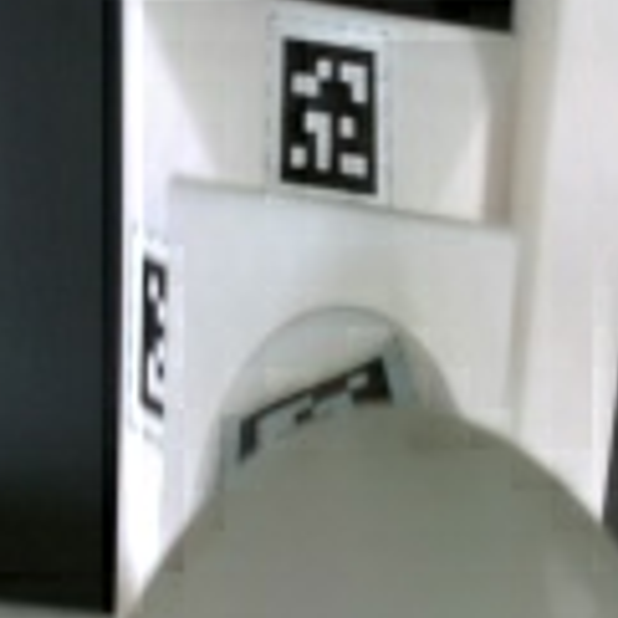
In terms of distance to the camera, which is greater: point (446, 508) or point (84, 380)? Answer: Point (84, 380) lies farther out.
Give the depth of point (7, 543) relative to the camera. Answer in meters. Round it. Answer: Somewhere near 0.19 m.
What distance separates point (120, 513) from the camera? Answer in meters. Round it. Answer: Roughly 0.19 m.
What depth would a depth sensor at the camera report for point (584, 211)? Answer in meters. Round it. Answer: Point (584, 211) sits about 0.16 m away.
